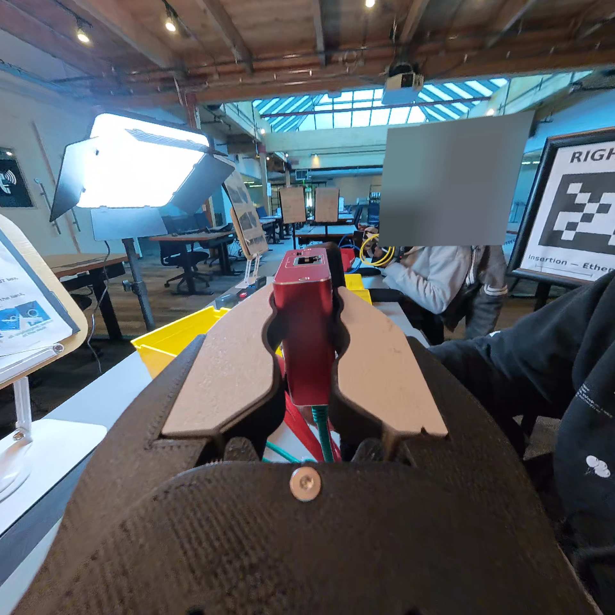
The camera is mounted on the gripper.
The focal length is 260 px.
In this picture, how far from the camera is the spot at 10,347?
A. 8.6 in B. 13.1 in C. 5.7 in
B
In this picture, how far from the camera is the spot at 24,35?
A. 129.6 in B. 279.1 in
A
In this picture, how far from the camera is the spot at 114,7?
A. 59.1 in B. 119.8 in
B
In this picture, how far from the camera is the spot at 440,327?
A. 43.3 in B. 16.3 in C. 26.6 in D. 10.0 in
A
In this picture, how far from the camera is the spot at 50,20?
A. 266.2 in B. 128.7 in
B
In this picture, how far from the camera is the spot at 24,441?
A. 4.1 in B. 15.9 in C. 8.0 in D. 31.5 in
B
